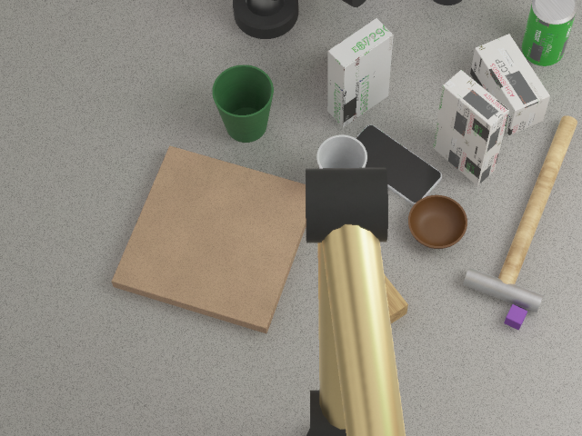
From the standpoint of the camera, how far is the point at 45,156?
1.992 meters

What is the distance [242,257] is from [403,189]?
0.856 feet

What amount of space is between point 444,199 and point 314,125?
235 mm

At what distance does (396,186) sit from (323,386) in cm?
46.6

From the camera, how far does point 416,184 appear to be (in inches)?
76.65

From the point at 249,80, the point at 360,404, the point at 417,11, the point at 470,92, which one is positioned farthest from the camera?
the point at 417,11

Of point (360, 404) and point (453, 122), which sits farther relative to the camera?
point (453, 122)

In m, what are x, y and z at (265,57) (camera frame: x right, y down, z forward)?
(-0.040, -0.250, 2.061)

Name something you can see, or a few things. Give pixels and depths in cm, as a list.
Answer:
- hammer (526, 230): 189.1 cm

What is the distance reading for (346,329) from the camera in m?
1.319

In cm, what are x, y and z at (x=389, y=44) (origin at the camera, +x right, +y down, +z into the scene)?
(14.1, -24.8, 189.3)

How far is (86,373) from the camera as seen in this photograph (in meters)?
1.837

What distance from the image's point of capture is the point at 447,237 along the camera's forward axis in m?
1.912

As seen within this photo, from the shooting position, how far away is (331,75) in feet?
6.273

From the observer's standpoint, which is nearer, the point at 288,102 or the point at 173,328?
the point at 173,328

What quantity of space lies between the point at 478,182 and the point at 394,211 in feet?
0.433

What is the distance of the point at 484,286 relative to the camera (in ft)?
6.092

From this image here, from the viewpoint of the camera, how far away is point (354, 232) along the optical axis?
1327mm
